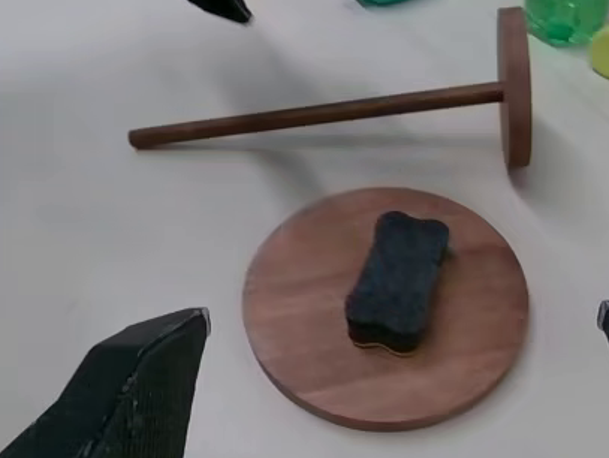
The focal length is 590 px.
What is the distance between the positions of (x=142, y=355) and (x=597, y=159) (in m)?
0.334

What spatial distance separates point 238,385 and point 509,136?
185 mm

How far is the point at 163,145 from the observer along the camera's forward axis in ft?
1.264

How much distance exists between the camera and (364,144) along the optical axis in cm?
36.5

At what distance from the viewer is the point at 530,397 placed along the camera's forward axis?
24.7cm

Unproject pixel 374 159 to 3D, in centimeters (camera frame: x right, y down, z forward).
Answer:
(4.3, -4.1, 35.5)

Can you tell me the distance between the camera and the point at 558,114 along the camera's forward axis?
14.59 inches

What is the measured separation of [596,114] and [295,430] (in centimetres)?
27.5

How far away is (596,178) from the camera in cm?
33.0

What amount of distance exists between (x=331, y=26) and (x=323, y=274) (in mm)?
241

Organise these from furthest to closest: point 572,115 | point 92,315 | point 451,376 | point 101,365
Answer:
point 572,115, point 92,315, point 451,376, point 101,365

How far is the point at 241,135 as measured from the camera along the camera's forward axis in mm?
383

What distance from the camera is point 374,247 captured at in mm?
280

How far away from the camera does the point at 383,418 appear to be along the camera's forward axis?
0.796 feet

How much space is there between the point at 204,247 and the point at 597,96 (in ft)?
0.889

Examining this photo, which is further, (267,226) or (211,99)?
(211,99)

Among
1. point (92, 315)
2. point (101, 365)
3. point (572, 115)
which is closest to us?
point (101, 365)

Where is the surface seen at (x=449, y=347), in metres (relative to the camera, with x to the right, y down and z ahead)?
(0.066, 0.054, 0.260)

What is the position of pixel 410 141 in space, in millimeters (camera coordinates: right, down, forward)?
(65, -53, 362)

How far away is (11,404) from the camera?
0.915ft

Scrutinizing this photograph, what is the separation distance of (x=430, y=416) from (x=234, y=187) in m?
0.178

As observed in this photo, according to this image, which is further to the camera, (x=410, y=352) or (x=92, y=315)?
(x=92, y=315)
